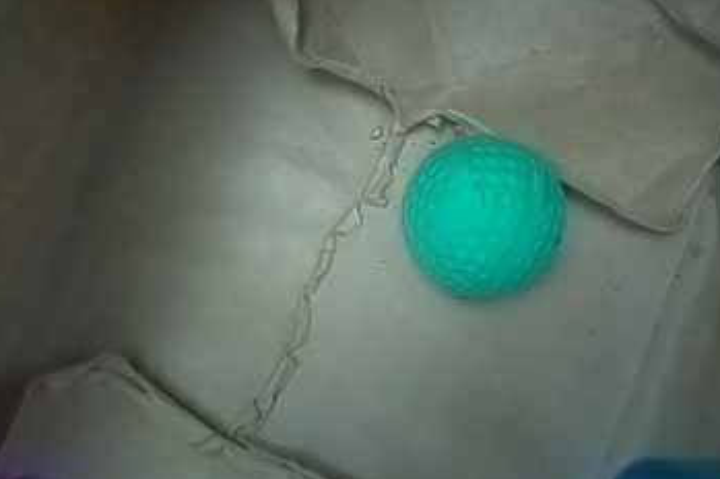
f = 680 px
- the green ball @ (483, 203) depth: 16 centimetres
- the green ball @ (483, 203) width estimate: 4 centimetres
